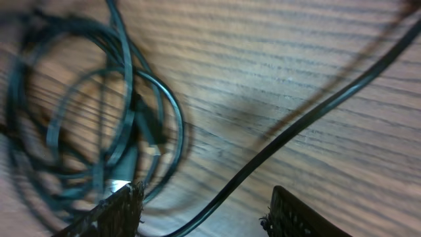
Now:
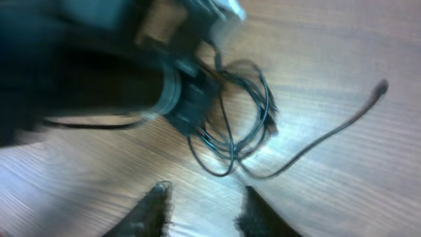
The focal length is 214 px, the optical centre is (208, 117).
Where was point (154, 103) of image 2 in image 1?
moved
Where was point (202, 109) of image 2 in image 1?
moved
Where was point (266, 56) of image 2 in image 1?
out of view
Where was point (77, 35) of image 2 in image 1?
moved
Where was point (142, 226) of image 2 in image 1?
on the gripper
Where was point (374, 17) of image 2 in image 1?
out of view
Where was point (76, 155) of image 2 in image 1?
out of view
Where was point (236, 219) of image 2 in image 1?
out of view
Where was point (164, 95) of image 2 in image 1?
moved
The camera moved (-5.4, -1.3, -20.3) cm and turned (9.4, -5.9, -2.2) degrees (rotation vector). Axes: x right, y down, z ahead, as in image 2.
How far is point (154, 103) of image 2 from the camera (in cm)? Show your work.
Same point in image 1: it moved, so can't triangulate
Depth ≈ 18.8 cm
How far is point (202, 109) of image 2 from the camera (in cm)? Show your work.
Same point in image 1: it moved, so can't triangulate
Depth ≈ 21.2 cm
